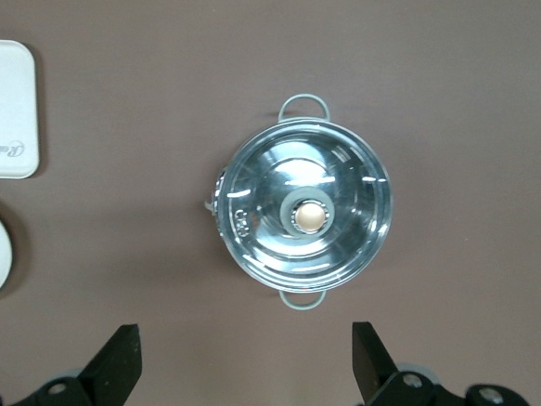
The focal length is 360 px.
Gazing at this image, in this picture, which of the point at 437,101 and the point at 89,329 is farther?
the point at 89,329

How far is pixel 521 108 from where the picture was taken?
0.612 metres

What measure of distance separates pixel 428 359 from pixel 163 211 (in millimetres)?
559

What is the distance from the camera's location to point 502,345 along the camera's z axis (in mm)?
676

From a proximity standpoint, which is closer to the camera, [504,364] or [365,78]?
[365,78]

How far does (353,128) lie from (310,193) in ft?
0.697

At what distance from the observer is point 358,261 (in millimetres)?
515

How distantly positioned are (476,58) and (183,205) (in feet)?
1.828

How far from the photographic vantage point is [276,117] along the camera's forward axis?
603 millimetres

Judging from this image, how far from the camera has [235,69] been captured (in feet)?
1.931

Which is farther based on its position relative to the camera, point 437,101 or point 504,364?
point 504,364

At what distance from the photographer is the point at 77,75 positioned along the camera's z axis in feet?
1.911

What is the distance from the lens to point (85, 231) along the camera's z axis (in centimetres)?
62.1

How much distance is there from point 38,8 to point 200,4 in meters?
0.259

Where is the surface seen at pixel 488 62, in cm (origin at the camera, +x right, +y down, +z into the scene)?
(36.9, -23.7, 59.9)

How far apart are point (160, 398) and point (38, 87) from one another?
0.586m

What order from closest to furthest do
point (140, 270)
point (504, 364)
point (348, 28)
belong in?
1. point (348, 28)
2. point (140, 270)
3. point (504, 364)

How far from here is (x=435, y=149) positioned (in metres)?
0.618

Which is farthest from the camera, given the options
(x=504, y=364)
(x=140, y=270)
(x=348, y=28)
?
(x=504, y=364)

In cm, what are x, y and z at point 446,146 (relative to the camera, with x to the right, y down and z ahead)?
(30.5, -9.8, 61.8)

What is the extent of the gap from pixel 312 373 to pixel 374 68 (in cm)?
55.8

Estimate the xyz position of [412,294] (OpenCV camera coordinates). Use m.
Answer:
(0.259, 0.166, 0.655)

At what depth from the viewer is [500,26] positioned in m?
0.591
